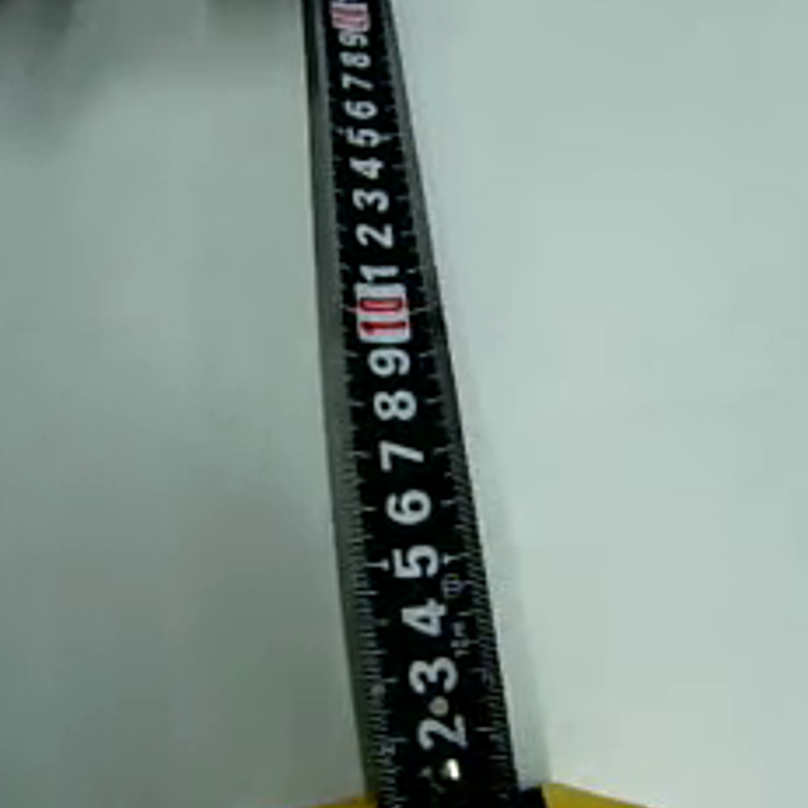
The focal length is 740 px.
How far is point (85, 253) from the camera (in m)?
0.168
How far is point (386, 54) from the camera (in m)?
0.164
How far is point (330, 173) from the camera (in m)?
0.149
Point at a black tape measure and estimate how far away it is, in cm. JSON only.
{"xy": [417, 589], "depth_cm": 11.8}
